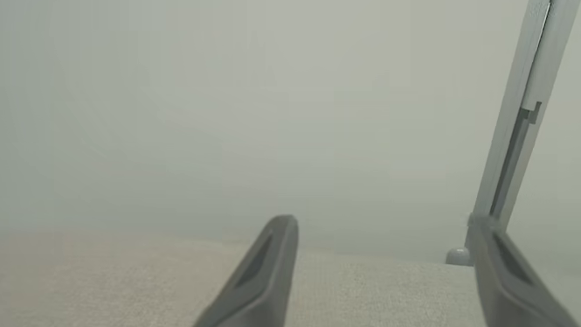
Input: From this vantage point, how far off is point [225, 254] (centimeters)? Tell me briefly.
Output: Seen from the camera, point [225, 254] lies at a depth of 41.0 cm.
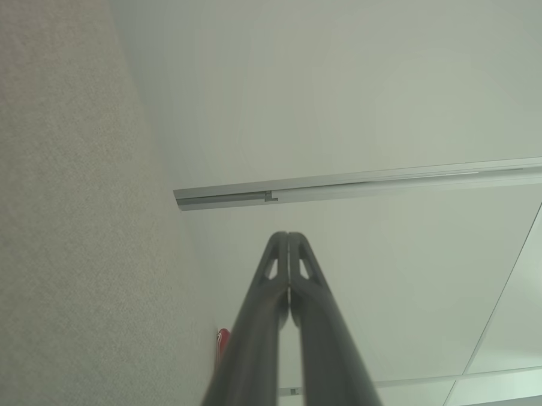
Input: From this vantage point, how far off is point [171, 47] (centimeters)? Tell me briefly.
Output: Seen from the camera, point [171, 47] lies at a depth of 57.7 cm.
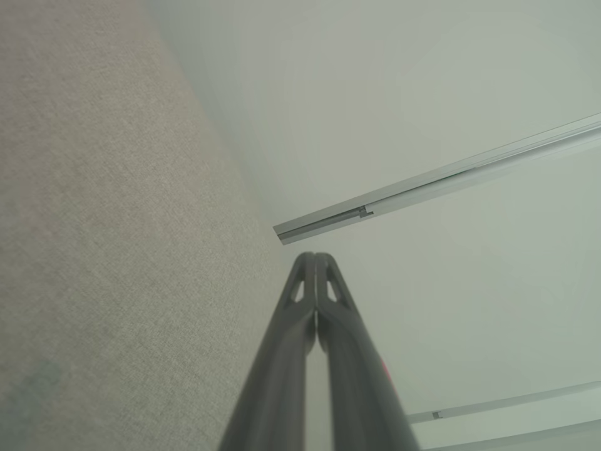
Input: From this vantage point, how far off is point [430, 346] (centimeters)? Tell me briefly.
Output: Seen from the camera, point [430, 346] lies at a depth of 98.7 cm.
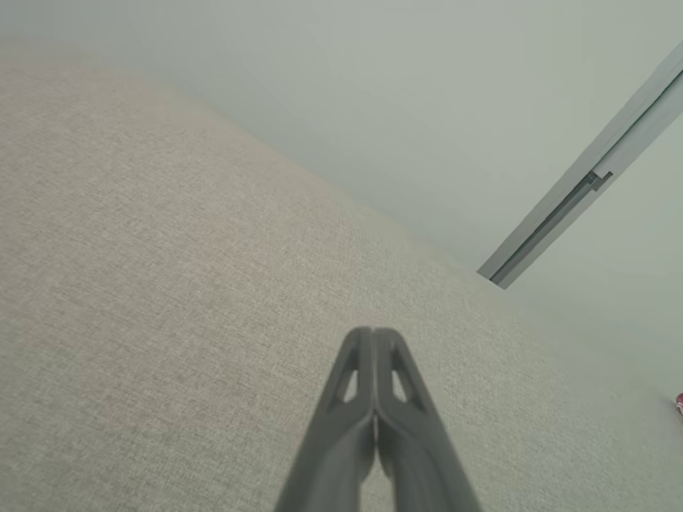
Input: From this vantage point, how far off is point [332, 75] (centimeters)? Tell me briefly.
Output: Seen from the camera, point [332, 75] lies at a depth of 67.6 cm.
